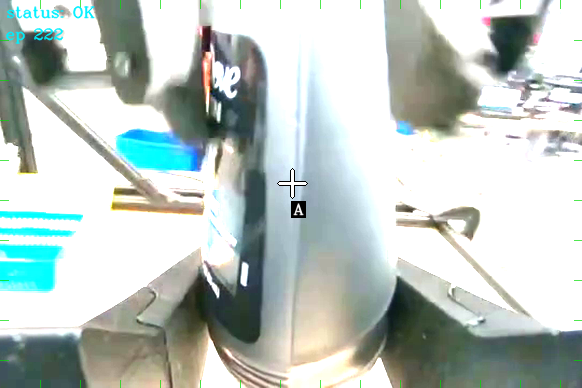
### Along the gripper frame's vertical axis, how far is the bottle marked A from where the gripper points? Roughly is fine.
Up: 0.04 meters.

